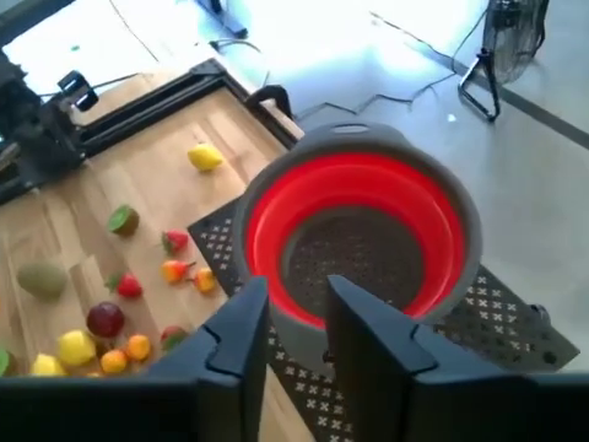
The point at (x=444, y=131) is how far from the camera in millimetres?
1864 millimetres.
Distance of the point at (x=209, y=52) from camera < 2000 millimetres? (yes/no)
Yes.
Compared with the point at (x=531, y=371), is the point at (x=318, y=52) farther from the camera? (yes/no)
Yes.
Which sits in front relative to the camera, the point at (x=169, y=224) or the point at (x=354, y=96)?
The point at (x=169, y=224).
